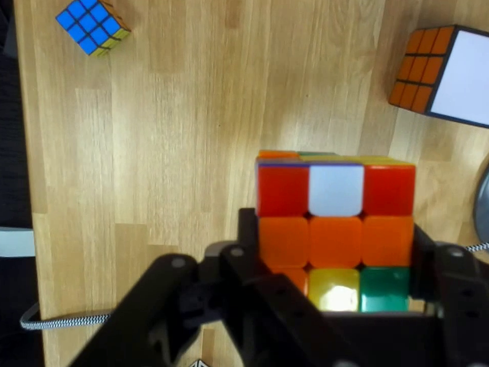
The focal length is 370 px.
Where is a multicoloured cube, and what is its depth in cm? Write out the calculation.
Position in the image: (334, 199)
Edge pixels: (259, 229), (412, 234)
Size in pixels = sqrt((412 - 259)**2 + (234 - 229)**2) = 153 px
Physical size ~ 5.7 cm
Depth = focal length * physical size / size in pixels = 370 * 5.7 / 153 = 13.8 cm
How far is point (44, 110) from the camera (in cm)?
27.2
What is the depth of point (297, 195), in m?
0.137
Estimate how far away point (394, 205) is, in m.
0.138
